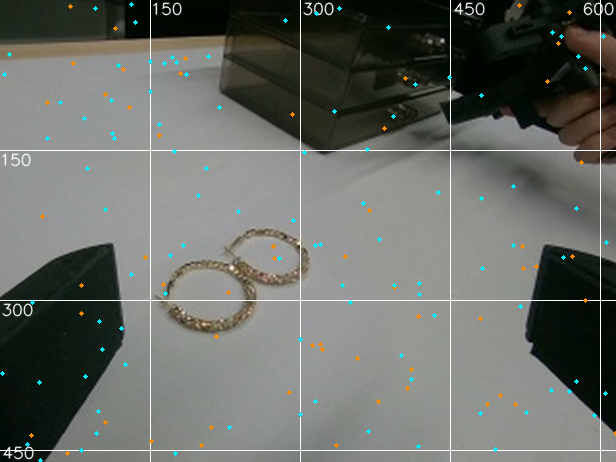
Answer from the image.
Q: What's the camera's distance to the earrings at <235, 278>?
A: About 21.5cm from the camera.
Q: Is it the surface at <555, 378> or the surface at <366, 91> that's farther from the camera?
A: It's the surface at <366, 91>.
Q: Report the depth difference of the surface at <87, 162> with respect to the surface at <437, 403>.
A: 7.0cm, approximately.
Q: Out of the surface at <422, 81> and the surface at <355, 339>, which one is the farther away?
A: It would be the surface at <422, 81>.
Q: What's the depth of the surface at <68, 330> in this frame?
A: Somewhere near 6.6cm.
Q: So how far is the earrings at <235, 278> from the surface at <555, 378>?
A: ~17.2cm
